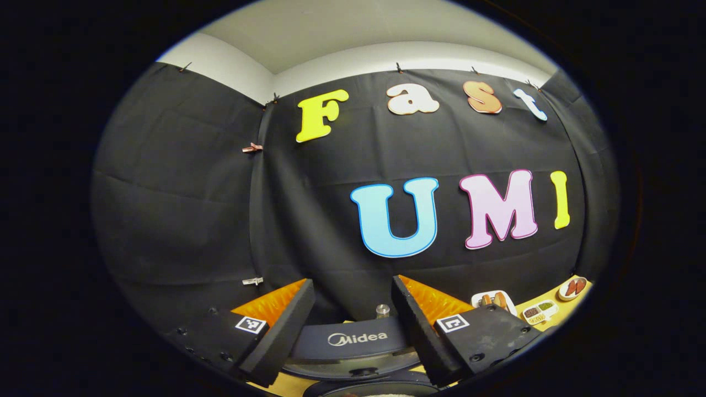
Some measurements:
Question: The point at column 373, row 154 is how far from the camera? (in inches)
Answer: Somewhere near 26.8 in.

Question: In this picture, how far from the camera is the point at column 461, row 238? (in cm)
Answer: It's roughly 51.1 cm from the lens.

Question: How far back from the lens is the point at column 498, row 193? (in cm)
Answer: Approximately 47.3 cm.

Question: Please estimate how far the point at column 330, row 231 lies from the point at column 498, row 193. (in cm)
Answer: Close to 66.4 cm.

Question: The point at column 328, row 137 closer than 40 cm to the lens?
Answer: no

